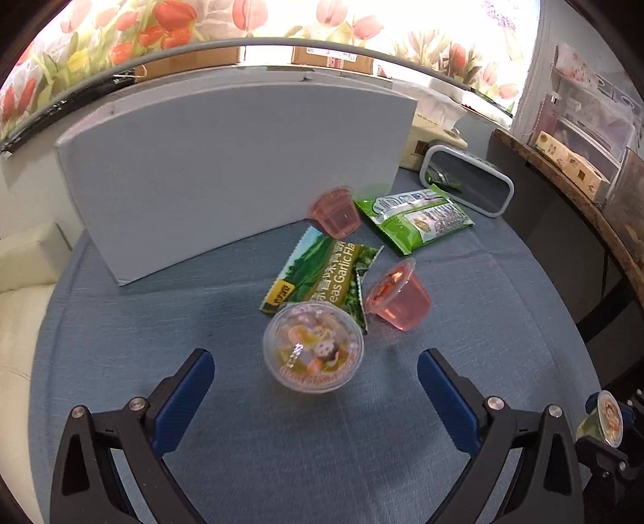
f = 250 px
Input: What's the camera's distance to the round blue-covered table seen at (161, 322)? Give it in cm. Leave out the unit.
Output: 13.6
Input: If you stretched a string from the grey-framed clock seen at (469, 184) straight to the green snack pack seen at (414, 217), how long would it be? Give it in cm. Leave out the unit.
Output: 14.1
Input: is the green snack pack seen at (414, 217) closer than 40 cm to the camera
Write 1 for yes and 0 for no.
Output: 1
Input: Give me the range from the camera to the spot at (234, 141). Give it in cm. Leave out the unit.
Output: 12.9
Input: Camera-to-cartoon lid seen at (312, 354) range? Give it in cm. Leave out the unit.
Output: 10.8
